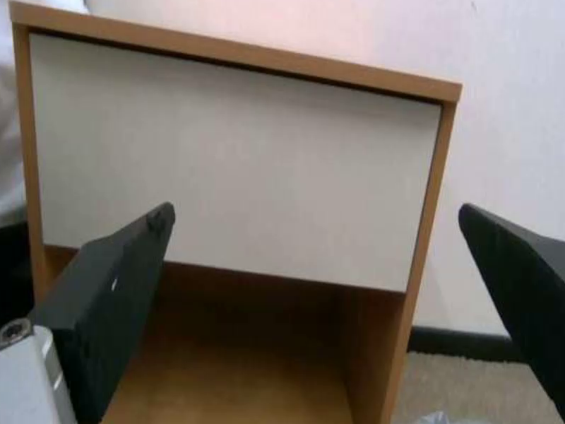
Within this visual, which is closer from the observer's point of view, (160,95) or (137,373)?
(160,95)

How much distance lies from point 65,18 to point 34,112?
0.250 feet

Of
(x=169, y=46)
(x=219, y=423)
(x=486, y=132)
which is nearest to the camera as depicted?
(x=169, y=46)

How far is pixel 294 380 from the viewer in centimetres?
56.0

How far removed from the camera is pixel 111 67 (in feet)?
0.96

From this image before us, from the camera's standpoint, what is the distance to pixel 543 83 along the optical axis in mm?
599

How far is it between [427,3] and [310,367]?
500 millimetres

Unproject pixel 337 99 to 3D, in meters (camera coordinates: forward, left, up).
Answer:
(0.304, -0.049, 0.074)

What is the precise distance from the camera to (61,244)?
344mm

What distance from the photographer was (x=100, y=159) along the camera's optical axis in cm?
31.7

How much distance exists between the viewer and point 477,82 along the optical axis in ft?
1.99

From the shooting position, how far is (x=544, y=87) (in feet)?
1.97

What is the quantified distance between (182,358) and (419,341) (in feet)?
1.69

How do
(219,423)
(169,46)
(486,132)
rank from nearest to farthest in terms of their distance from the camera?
(169,46)
(219,423)
(486,132)

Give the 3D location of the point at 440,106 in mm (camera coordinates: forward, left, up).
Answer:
(311, -143, 72)

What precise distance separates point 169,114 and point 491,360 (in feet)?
2.65

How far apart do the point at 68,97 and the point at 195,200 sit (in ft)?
0.42

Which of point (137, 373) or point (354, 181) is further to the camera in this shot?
point (137, 373)

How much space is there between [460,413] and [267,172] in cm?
61.7

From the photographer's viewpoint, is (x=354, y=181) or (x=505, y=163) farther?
(x=505, y=163)

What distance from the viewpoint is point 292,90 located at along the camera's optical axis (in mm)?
300

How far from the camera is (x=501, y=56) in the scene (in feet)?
1.94

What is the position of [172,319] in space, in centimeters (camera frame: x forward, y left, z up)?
(63.1, 19.9, -14.5)
